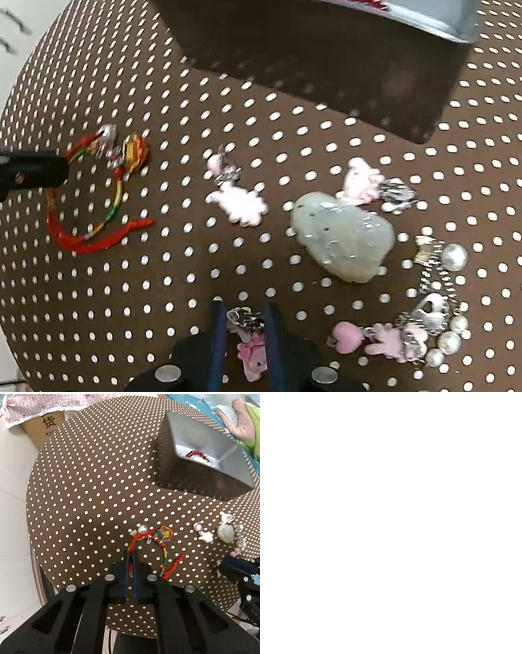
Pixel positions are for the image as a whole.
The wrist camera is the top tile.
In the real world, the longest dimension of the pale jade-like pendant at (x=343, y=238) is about 4.2 cm.
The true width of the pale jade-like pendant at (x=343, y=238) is 2.8 cm.
